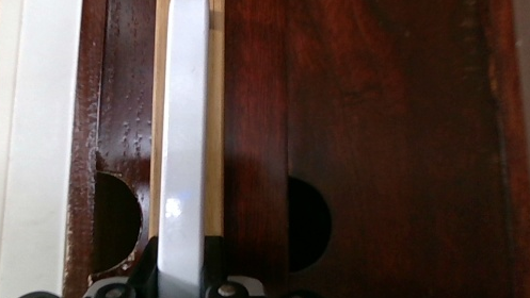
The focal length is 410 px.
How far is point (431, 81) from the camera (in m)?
0.19
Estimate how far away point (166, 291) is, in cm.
14.0
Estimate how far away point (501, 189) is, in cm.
18.2
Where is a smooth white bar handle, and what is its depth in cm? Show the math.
Pixel: (182, 175)
Edge pixels: (161, 174), (204, 175)
Size in pixels = sqrt((204 - 161)^2 + (175 - 174)^2) = 43 px
Actual size ≈ 1.6 cm
Distance = focal length * actual size / size in pixels = 410 * 1.6 / 43 = 15.3 cm
